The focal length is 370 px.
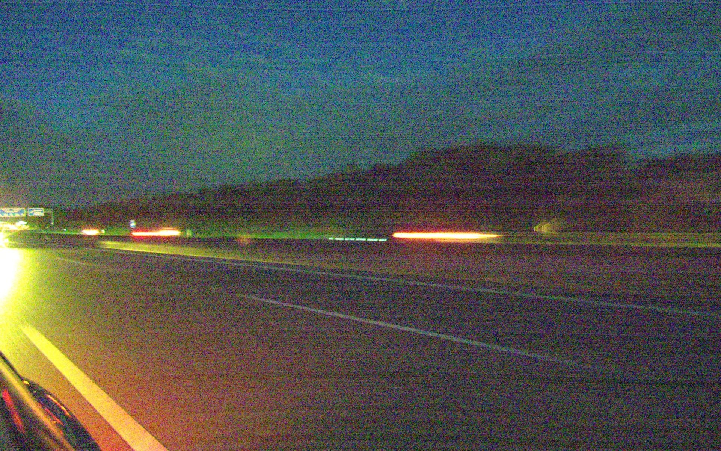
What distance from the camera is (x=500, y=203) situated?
3329 centimetres

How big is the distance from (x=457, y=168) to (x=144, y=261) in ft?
105

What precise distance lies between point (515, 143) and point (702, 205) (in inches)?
742

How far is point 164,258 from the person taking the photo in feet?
63.8

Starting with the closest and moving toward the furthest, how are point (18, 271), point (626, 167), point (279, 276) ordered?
point (279, 276) → point (18, 271) → point (626, 167)

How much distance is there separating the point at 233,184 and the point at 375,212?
3492cm

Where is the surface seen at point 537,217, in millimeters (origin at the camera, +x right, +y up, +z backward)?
(14721, 534, -30111)

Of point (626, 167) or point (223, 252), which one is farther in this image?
point (626, 167)

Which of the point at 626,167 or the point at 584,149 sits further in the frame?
the point at 584,149

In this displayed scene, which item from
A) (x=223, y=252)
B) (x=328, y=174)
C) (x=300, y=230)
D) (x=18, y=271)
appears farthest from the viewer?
(x=328, y=174)

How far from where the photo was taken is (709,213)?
23.2 metres

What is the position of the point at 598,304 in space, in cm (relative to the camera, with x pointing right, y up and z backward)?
(428, -138, -659)

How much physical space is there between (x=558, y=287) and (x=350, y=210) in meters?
38.2

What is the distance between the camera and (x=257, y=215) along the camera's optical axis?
58.9 metres

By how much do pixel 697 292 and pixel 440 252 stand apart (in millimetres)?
5305

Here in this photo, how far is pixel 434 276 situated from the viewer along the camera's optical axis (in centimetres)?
1033

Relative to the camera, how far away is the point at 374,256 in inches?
471

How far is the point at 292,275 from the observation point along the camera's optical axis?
37.4 feet

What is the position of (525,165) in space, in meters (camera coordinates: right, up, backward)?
(15.36, 5.09, -33.63)

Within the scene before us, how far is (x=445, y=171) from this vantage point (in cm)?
3825

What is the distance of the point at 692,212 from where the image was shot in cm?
2395

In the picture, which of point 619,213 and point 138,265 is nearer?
point 138,265

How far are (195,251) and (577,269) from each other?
58.7ft
